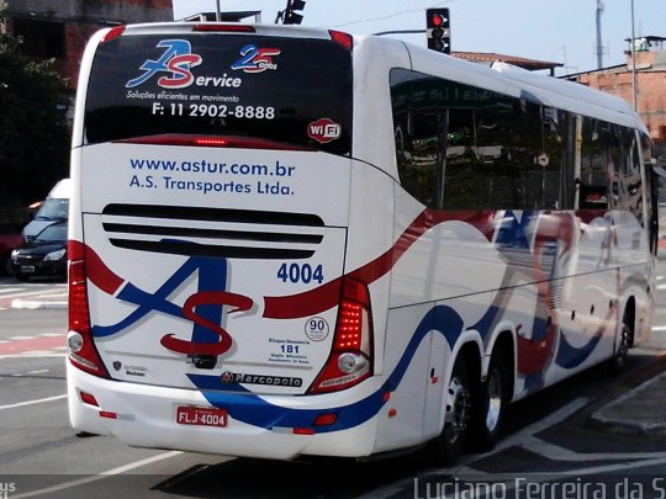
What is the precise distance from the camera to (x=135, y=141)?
30.7 ft

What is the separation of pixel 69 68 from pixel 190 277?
48.7 m

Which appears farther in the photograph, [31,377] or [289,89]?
[31,377]

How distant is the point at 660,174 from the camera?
18.4 meters

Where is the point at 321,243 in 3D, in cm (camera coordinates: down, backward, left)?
(-4, -899, 8)

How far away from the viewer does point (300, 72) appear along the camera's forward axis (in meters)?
9.17

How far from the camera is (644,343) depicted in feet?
64.5

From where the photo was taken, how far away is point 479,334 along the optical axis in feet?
35.8

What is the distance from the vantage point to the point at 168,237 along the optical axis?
927cm

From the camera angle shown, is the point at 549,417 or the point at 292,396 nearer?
the point at 292,396

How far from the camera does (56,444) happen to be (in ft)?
37.6

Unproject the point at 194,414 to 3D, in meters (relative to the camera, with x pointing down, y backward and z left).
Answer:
(1.13, -9.13, 0.95)

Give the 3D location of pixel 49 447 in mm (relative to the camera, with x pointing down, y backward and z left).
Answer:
(1673, -11278, 2385)

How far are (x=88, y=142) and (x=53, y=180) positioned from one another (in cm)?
4085

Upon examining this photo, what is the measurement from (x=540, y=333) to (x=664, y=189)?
7.04m

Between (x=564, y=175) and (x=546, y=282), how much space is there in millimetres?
1312

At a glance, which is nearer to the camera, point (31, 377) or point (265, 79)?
point (265, 79)

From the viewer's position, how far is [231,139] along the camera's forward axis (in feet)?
30.0

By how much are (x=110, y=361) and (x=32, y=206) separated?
36.3 m

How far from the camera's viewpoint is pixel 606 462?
1077cm

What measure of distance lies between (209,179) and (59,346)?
39.7ft

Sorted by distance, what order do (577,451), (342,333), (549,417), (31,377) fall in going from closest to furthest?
(342,333) < (577,451) < (549,417) < (31,377)

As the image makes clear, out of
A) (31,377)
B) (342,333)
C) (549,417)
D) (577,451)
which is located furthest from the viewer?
(31,377)
